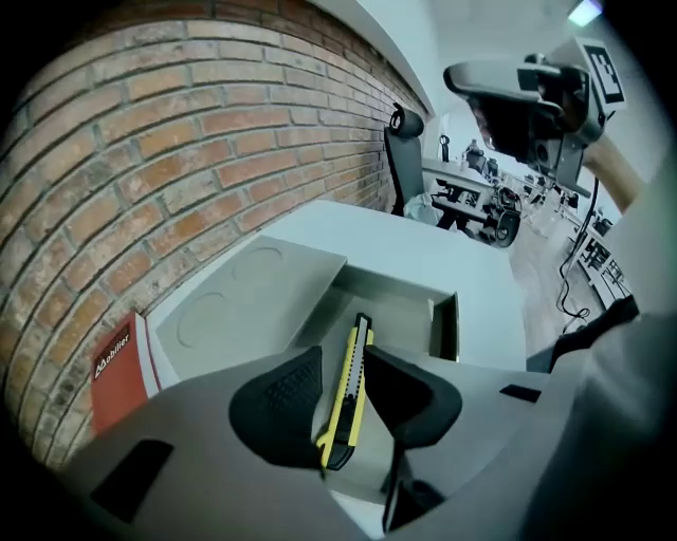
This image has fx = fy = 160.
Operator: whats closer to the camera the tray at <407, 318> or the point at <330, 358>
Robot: The point at <330, 358>
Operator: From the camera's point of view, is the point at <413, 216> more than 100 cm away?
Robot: No
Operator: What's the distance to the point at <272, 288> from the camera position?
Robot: Approximately 18.3 cm
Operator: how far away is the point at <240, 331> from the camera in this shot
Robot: Approximately 14.4 cm
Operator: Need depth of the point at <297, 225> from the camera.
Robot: Approximately 39.3 cm
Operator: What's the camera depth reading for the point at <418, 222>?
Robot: Approximately 38.6 cm
